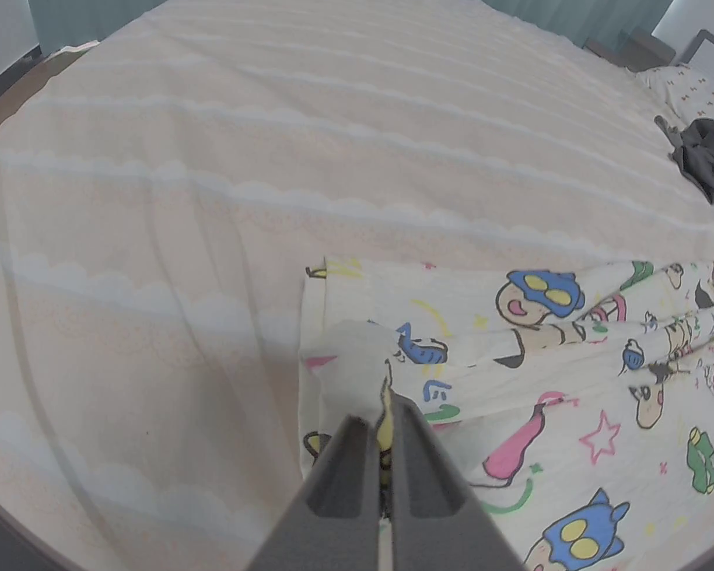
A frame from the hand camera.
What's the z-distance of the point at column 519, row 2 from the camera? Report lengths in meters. 0.879 metres.
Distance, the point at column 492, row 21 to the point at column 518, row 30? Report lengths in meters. 0.099 metres.
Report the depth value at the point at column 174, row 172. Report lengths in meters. 0.161 metres.
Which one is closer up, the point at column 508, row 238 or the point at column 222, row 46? The point at column 508, row 238.
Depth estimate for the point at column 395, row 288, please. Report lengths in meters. 0.127 metres.
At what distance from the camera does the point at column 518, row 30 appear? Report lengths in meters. 0.592 metres.
